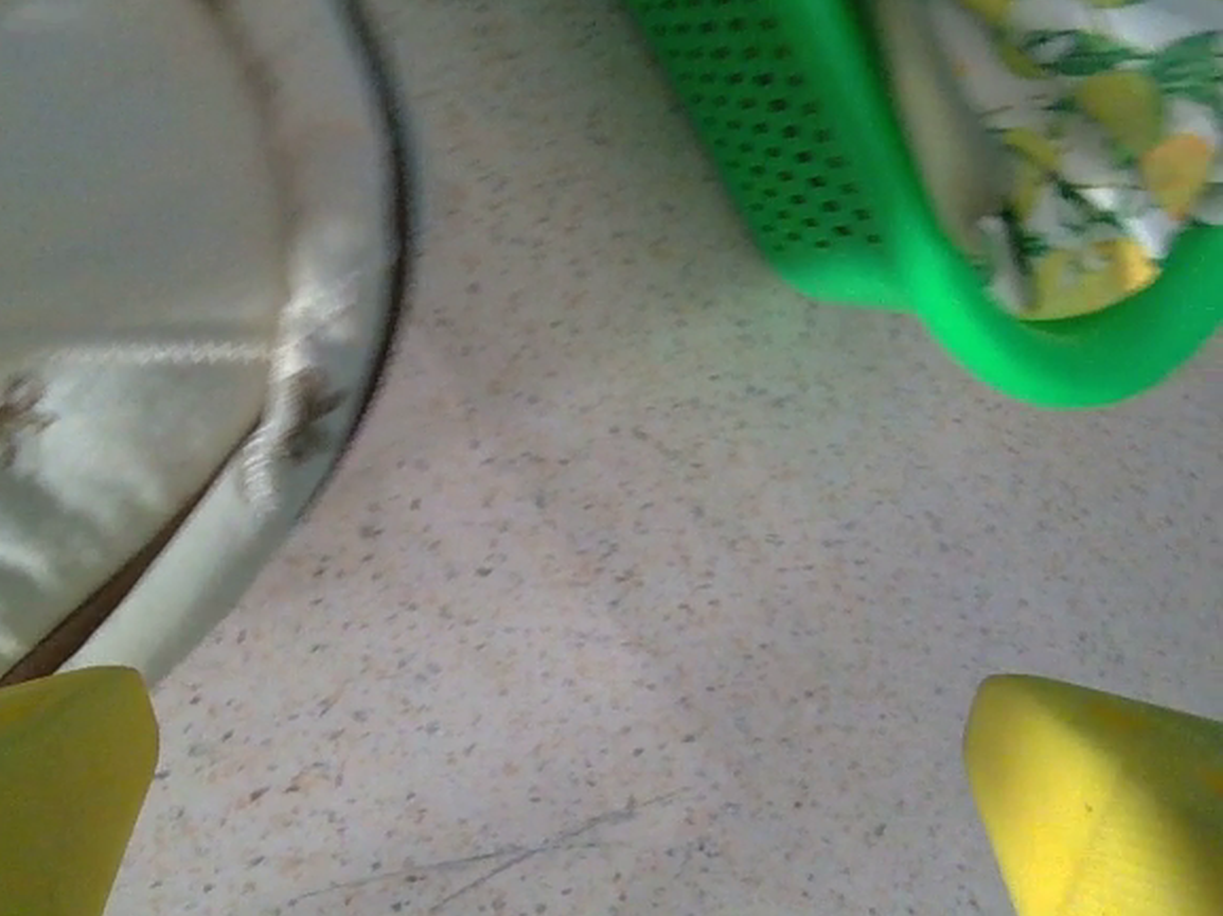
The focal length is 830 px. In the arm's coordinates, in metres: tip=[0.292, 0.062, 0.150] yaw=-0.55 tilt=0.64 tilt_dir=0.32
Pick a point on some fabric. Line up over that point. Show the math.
Fabric: at (132, 247)
Spot straight below the gripper: (333, 543)
Gap right in the image: about -0.044 m
Gap up in the image: about 0.055 m
Image right, in the arm's axes = (cos(yaw), sin(yaw)) = (cos(-0.55), sin(-0.55)) = (0.853, -0.523)
Image up, in the arm's axes = (-sin(yaw), cos(yaw)) = (0.523, 0.853)
Move = gap right * image right + gap up * image up = -0.044 * (0.853, -0.523) + 0.055 * (0.523, 0.853) = (-0.009, 0.070) m
Goal = tip + move = (0.292, 0.062) + (-0.009, 0.070) = (0.283, 0.132) m
Length of the move = sqrt((-0.009)^2 + 0.070^2) = 0.071 m
Lined up already (within 0.02 m)? 0.071 >= 0.02, so no
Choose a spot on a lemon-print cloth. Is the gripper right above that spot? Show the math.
Lemon-print cloth: at (1075, 13)
Spot straight below the gripper: (333, 543)
Gap right in the image: about 0.137 m
Gap up in the image: about 0.121 m
Image right, in the arm's axes = (cos(yaw), sin(yaw)) = (cos(-0.55), sin(-0.55)) = (0.853, -0.523)
Image up, in the arm's axes = (-sin(yaw), cos(yaw)) = (0.523, 0.853)
Move = gap right * image right + gap up * image up = 0.137 * (0.853, -0.523) + 0.121 * (0.523, 0.853) = (0.180, 0.032) m
Goal = tip + move = (0.292, 0.062) + (0.180, 0.032) = (0.472, 0.094) m
Length of the move = sqrt(0.180^2 + 0.032^2) = 0.183 m
Lined up (within 0.02 m)? 0.183 >= 0.02, so no
